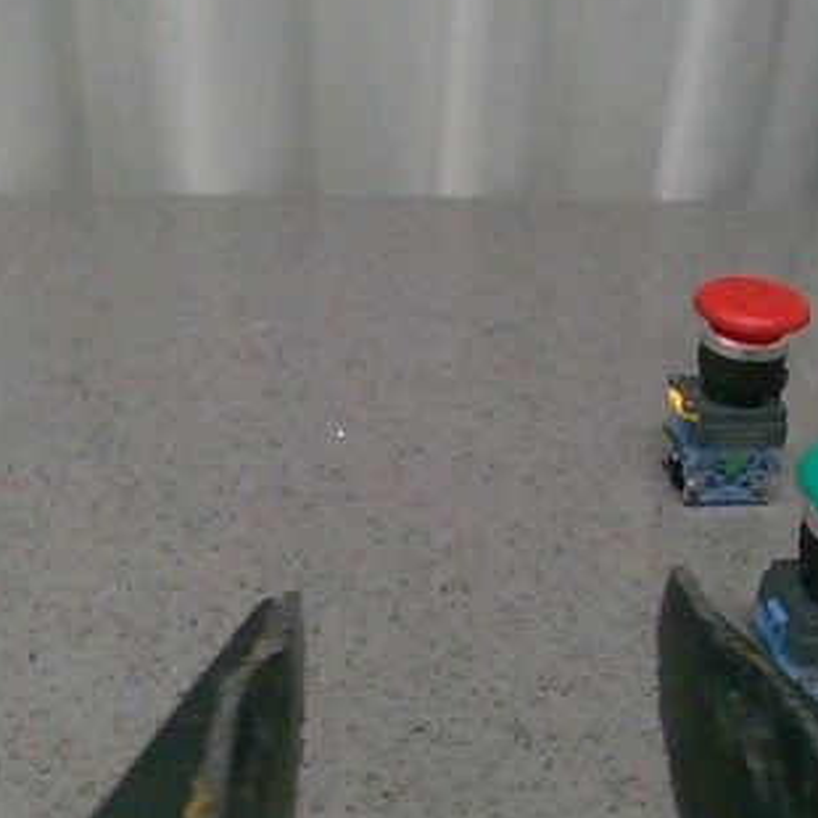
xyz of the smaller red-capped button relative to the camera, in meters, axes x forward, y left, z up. [0.344, -0.126, 0.027]
